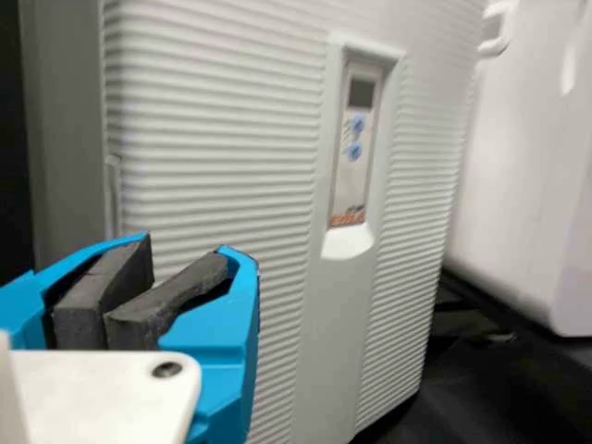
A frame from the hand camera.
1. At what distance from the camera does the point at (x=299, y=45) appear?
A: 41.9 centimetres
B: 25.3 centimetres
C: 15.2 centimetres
B: 25.3 centimetres
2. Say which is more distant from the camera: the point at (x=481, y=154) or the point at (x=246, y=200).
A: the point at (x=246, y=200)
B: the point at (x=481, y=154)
B: the point at (x=481, y=154)
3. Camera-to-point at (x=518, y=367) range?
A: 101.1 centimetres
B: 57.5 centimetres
B: 57.5 centimetres
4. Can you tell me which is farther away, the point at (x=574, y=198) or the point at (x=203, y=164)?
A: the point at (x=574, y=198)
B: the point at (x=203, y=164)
A: the point at (x=574, y=198)
